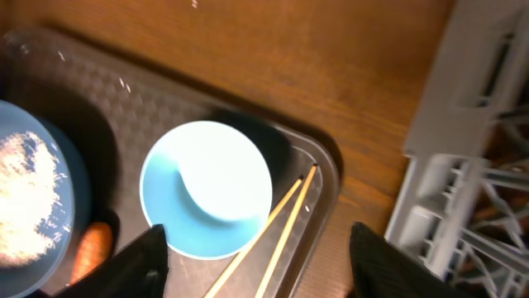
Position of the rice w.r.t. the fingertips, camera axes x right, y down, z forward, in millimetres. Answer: (-266, -1, 210)
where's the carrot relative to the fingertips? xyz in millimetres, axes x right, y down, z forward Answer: (-171, 62, 180)
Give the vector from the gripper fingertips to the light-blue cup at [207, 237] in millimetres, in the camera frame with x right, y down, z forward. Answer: (-53, 51, 164)
